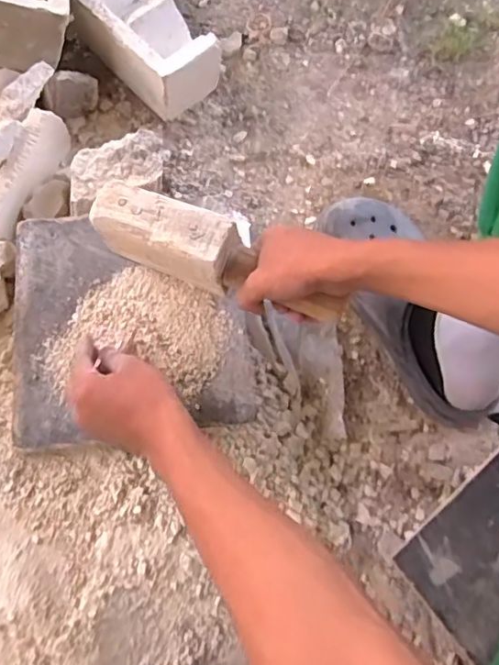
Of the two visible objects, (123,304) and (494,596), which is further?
(123,304)

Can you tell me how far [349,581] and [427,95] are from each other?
2.067 feet

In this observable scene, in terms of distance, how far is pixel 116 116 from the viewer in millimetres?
744

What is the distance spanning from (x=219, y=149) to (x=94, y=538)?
0.472 metres

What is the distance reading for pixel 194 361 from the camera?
0.603 meters

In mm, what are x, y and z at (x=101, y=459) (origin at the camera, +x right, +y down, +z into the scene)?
(-149, 117, 606)

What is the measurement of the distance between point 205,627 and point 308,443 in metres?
0.190

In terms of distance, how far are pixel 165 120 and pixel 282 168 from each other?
175mm

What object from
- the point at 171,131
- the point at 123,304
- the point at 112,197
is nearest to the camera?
the point at 112,197

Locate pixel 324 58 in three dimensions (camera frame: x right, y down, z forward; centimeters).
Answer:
(10.8, -39.0, 76.1)

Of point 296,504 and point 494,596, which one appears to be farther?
point 296,504

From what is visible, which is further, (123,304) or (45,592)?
(123,304)

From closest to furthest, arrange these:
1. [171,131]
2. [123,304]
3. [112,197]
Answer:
[112,197], [123,304], [171,131]

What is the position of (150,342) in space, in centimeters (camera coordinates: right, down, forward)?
(-10.2, 0.4, 60.0)

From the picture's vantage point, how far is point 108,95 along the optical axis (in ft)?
2.444

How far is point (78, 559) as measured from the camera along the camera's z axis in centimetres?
57.1

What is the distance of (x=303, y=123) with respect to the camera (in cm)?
75.1

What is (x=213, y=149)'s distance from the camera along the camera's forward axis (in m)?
0.742

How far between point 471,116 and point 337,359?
0.382 metres

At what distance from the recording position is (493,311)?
16.28 inches

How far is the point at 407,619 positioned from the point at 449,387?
0.221 metres

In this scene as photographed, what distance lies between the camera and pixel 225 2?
77.6 cm

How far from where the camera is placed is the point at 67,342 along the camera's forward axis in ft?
1.981
